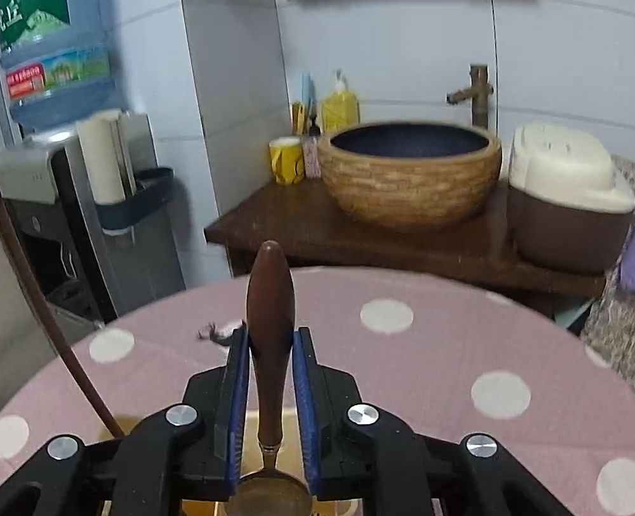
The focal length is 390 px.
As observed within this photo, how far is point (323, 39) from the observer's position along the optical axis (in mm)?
938

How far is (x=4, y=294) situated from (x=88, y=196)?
436 mm

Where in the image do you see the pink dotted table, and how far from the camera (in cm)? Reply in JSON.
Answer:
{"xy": [490, 340], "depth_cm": 44.7}

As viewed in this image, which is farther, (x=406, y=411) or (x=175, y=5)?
(x=175, y=5)

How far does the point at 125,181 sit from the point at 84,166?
0.10 metres

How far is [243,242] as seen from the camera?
765 mm

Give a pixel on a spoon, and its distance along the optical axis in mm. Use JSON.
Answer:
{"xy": [270, 340], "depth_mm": 116}

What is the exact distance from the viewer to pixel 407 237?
2.265ft

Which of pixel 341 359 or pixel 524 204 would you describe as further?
pixel 524 204

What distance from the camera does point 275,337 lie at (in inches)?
4.58

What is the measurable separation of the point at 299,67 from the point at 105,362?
2.977 ft

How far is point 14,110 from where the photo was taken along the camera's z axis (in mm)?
602

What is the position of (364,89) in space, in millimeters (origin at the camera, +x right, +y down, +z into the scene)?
(135, -449, 975)

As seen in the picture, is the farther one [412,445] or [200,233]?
[200,233]

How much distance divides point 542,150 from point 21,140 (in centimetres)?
117.4

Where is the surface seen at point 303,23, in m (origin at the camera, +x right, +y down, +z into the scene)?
(-0.022, -0.643, 0.932)

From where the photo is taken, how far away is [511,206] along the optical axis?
572 mm

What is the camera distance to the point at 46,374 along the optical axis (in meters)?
0.42

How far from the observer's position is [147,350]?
1.549 ft
